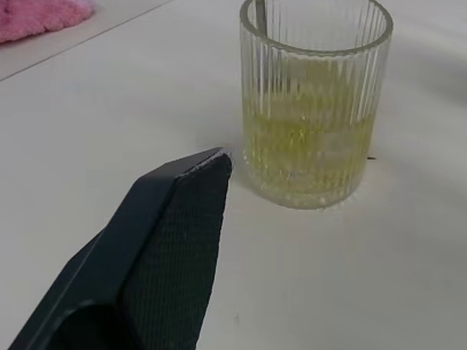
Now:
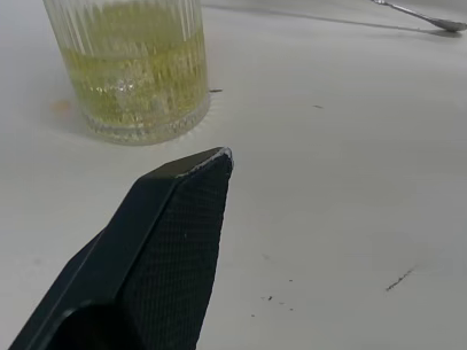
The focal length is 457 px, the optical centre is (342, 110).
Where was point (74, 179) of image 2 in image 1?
[228, 233]
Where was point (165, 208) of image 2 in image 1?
on the gripper
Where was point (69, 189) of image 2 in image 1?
[223, 244]
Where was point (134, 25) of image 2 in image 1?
[318, 100]
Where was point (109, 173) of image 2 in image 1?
[260, 234]
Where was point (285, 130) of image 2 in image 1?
[436, 219]
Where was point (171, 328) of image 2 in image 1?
on the gripper
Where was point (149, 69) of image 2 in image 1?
[320, 141]
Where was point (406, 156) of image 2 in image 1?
out of view
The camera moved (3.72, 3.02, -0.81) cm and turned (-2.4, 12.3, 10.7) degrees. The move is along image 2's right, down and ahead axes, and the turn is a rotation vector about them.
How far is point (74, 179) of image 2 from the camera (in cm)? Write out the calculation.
Same point in image 1: (228, 233)
Lens distortion: small
Without the rotation = (228, 233) rotated by (2.4, -12.3, -10.7) degrees = (144, 251)
Shift in y = 251 − 179 = 72 px
Pixels from centre = 251 − 110 = 141 px
Depth = (focal length × move down − pixels from centre × move ahead) ÷ shift = (457 × 3.02 − 141 × (-0.81)) ÷ 72 = (1380.14 − (-114.21)) ÷ 72 = 1494.35 ÷ 72 = 20.8 cm
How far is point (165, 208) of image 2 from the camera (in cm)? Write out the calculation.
Same point in image 1: it moves with the camera, so can't triangulate
Depth ≈ 6.8 cm
